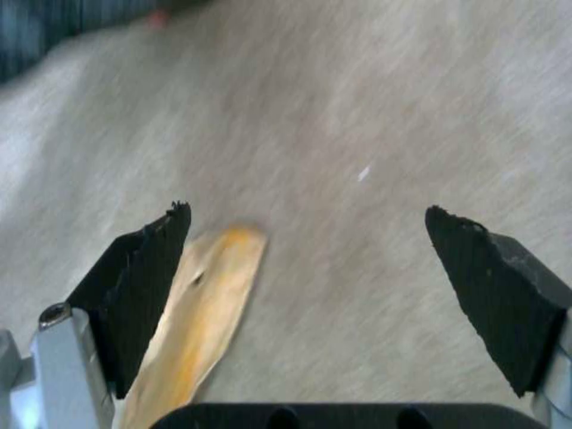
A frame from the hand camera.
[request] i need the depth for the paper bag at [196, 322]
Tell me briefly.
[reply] 0.274 m or so.
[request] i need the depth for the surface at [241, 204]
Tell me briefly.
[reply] 0.329 m or so.
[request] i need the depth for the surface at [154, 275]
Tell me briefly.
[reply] 0.092 m or so.
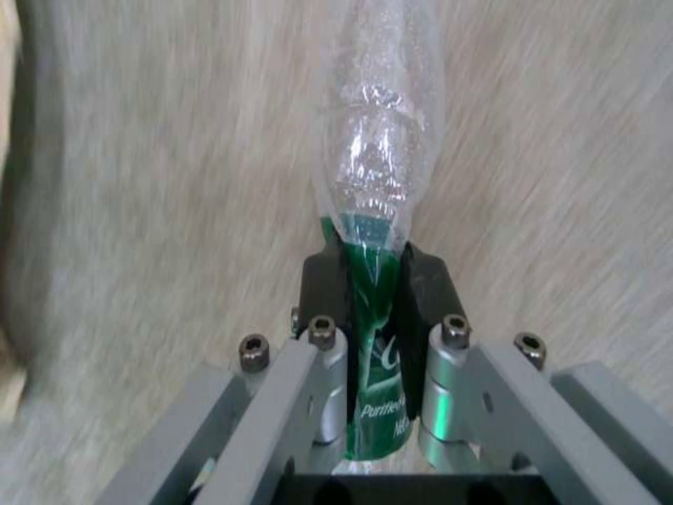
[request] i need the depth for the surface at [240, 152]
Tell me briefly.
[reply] 0.191 m or so.
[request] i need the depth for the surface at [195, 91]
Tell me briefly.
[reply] 0.187 m or so.
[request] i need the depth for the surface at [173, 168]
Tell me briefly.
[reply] 0.190 m or so.
